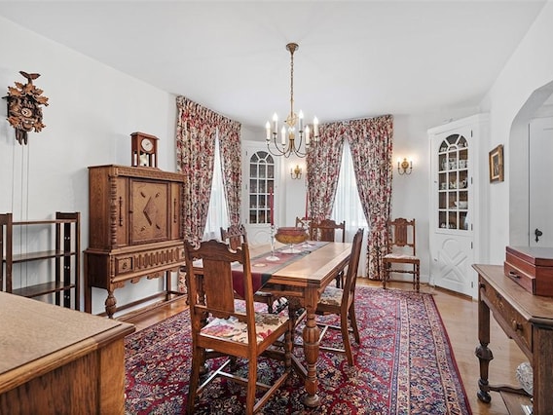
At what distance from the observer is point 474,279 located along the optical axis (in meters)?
3.76

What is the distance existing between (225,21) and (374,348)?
9.85 feet

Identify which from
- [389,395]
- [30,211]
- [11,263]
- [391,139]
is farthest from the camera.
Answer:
[391,139]

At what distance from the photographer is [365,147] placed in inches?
196

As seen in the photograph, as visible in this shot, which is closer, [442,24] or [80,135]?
[442,24]

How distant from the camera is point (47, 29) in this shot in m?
2.63

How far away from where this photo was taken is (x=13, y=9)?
7.78 feet

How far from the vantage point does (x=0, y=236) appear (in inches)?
91.1

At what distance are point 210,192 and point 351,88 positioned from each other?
100 inches

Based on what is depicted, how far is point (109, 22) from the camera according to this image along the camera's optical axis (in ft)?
8.19

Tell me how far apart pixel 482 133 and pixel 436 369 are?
3065 mm

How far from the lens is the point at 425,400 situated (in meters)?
1.85

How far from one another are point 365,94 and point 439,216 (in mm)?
2115

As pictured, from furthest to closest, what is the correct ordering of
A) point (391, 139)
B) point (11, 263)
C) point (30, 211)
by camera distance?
1. point (391, 139)
2. point (30, 211)
3. point (11, 263)

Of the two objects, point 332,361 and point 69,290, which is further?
point 69,290

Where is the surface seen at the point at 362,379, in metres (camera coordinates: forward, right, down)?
(2.08, 0.61, 1.22)

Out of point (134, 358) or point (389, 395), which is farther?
point (134, 358)

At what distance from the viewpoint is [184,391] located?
199cm

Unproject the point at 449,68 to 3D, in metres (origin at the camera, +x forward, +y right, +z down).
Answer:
(3.13, 1.86, -1.49)

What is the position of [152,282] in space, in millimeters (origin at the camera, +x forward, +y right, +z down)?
(3876, -1591, 970)

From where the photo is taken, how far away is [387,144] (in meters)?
4.81

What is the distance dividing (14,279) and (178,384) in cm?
175

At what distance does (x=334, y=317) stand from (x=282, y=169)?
3121 mm
